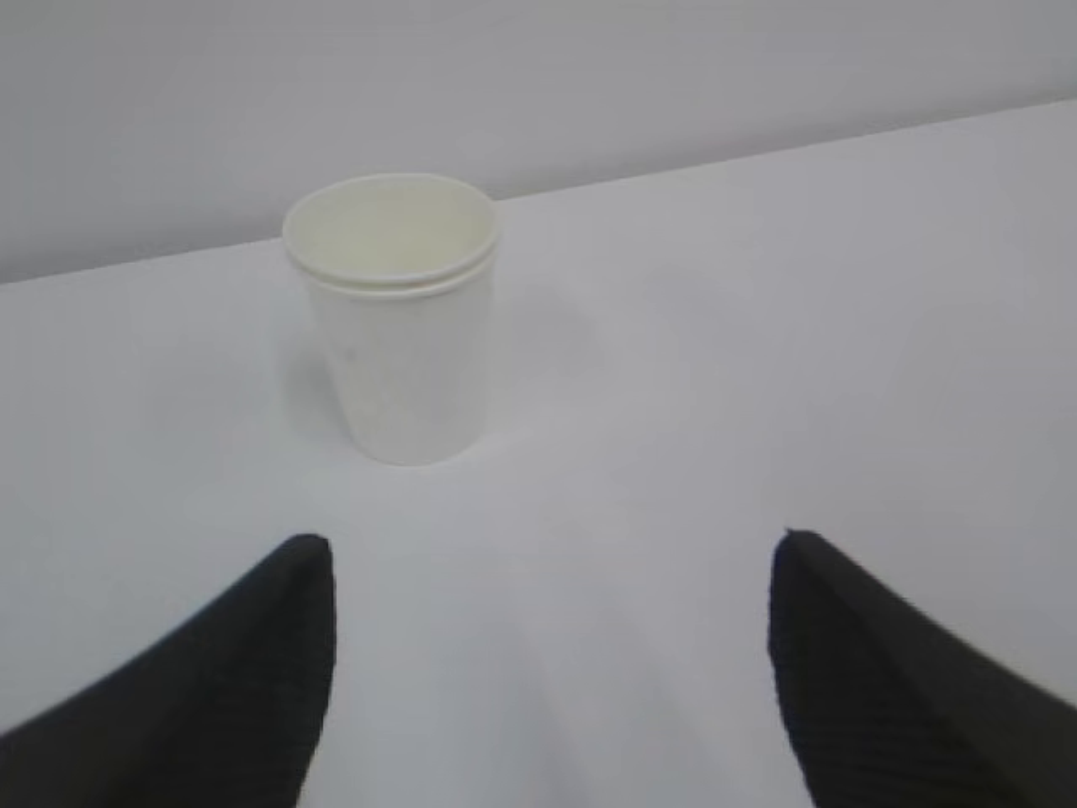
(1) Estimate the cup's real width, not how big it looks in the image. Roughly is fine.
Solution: 6 cm
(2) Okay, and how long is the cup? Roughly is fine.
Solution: 10 cm
